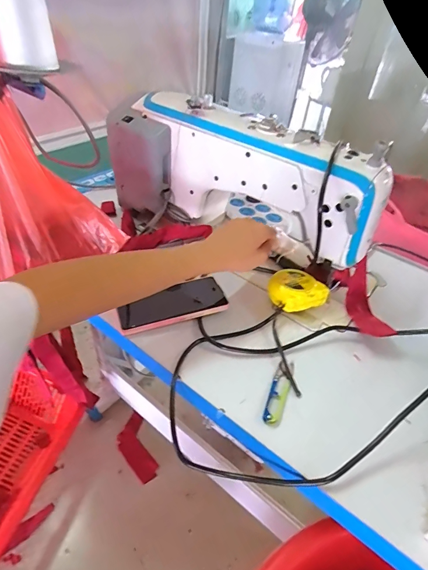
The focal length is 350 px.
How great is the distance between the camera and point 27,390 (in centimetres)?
105.5

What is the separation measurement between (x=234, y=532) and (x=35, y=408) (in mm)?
703

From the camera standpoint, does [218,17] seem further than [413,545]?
Yes

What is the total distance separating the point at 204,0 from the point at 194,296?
1602 millimetres

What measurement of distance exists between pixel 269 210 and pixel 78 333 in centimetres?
103.7

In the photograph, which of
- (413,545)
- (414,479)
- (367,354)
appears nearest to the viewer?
(413,545)

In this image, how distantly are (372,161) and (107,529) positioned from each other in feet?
3.548

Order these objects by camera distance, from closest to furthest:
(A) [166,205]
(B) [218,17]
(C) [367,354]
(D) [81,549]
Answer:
(C) [367,354] < (A) [166,205] < (D) [81,549] < (B) [218,17]

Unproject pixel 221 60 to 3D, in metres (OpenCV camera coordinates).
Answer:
(0.044, -1.262, 1.959)

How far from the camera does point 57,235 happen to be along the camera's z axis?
507 millimetres

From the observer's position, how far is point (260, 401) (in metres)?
0.436

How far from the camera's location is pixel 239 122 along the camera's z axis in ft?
1.847

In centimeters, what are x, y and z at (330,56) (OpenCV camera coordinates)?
(71.5, -140.0, 213.5)

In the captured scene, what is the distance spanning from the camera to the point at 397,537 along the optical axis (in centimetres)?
34.1

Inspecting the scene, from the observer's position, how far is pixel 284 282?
0.538 m

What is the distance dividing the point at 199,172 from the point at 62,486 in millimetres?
960

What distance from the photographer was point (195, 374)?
46.0 centimetres

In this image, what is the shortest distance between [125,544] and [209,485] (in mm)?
262

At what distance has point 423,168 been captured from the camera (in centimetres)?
234.2

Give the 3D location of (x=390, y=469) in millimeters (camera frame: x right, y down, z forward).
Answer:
(194, 203, 384)

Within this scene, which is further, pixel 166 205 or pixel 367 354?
pixel 166 205

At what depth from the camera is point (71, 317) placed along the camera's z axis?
0.388 meters

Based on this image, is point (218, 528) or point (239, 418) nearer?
point (239, 418)
